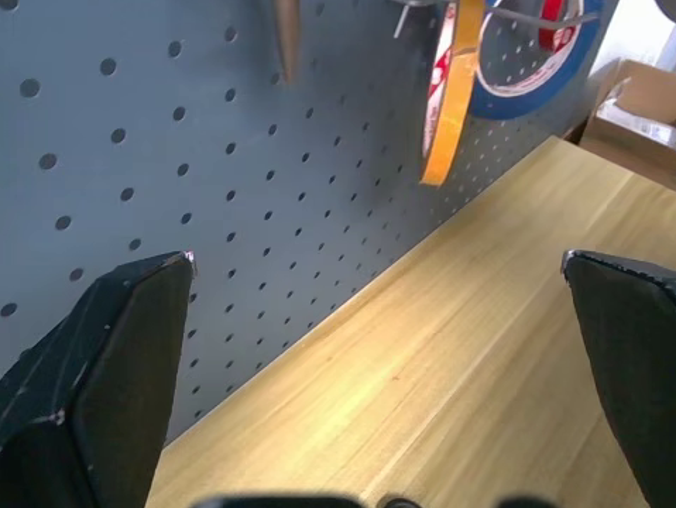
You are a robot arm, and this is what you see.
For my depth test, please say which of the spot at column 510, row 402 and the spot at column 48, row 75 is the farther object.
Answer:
the spot at column 510, row 402
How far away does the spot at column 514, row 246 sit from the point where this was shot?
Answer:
46 cm
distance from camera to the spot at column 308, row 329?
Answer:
38 cm
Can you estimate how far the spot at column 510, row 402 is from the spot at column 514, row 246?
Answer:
15 cm
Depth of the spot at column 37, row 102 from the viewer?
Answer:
17 cm
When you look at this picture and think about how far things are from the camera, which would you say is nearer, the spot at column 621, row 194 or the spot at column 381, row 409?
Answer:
the spot at column 381, row 409
